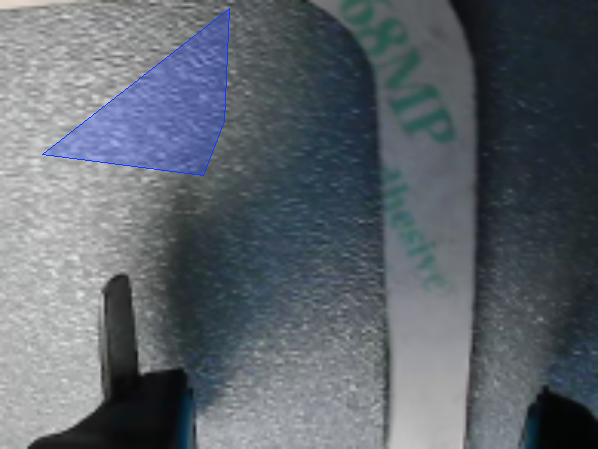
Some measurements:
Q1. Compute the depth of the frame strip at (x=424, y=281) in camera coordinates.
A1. 11.6 centimetres

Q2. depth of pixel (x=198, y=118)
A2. 11.3 centimetres

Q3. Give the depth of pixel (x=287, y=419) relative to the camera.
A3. 13.4 centimetres

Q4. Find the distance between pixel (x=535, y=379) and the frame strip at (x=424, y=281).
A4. 2.6 centimetres

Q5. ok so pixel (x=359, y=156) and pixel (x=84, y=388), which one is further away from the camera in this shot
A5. Pixel (x=84, y=388)

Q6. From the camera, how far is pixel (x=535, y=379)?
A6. 12.8 centimetres

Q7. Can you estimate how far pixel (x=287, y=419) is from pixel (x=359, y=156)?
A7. 4.2 centimetres

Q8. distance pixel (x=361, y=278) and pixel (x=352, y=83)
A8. 2.7 centimetres

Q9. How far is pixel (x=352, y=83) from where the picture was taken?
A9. 10.9 centimetres

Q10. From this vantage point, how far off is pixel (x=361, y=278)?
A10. 12.2 centimetres

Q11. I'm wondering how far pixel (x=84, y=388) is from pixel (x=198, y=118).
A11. 4.7 centimetres

